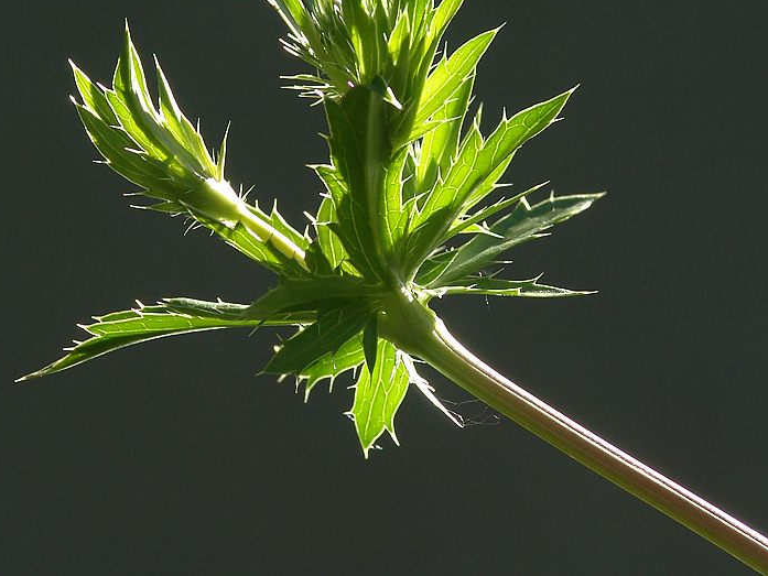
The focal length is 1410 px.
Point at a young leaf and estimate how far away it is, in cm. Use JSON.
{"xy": [133, 332], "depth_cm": 19.3}
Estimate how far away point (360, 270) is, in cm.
19.0
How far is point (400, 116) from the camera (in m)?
0.184
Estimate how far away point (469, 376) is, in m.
0.182
